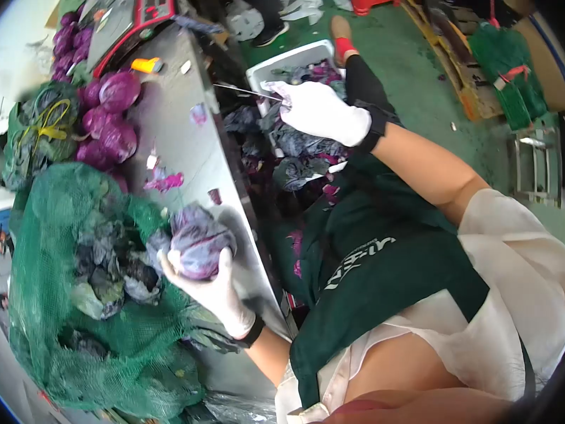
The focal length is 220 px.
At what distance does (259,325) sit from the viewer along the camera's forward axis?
0.342 meters

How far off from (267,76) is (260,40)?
578 millimetres

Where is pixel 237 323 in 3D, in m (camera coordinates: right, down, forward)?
(-0.071, 0.181, 0.316)

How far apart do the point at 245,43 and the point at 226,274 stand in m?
1.485

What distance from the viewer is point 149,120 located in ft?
1.365

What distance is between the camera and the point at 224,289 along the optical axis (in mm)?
309

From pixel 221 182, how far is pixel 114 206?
0.293 m

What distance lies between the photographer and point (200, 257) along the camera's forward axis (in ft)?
0.976

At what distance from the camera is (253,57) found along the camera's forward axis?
3.738 feet

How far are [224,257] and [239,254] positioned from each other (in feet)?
0.335

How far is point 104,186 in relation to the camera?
0.365 meters

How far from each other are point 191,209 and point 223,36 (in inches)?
30.72

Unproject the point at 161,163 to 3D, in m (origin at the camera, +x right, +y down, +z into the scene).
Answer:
(-0.265, -0.107, 0.418)

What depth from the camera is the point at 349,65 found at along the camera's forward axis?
638 mm

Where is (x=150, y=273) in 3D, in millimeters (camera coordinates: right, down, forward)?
(-305, 145, 424)

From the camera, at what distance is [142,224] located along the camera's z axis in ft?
1.315

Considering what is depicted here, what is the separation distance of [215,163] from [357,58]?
64.1cm

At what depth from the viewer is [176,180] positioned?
41.1 cm
